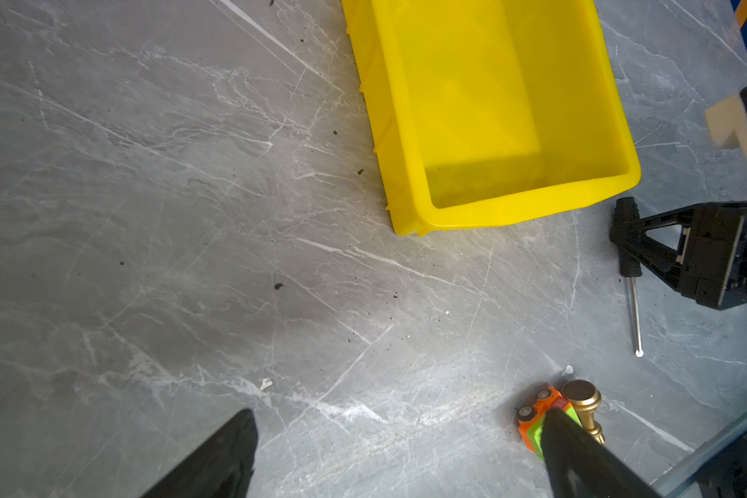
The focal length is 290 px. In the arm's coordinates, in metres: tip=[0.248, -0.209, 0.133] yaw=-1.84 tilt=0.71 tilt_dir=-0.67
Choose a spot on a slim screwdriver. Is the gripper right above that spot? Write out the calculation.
Slim screwdriver: pixel (635, 314)
Going straight down, the gripper lands at: (352, 364)
Offset right in the image: about 0.278 m
Offset up in the image: about 0.031 m
Image right, in the arm's axes = (cos(yaw), sin(yaw)) = (cos(-1.84), sin(-1.84)) = (-0.266, -0.964)
Image up, in the arm's axes = (-sin(yaw), cos(yaw)) = (0.964, -0.266)
Move = offset right * image right + offset up * image up = 0.278 * (-0.266, -0.964) + 0.031 * (0.964, -0.266) = (-0.044, -0.276) m
Target = tip + move = (0.248, -0.209) + (-0.044, -0.276) = (0.204, -0.485) m
Distance to move = sqrt((-0.044)^2 + (-0.276)^2) = 0.279 m
Lined up (within 0.02 m)? 0.279 >= 0.02, so no
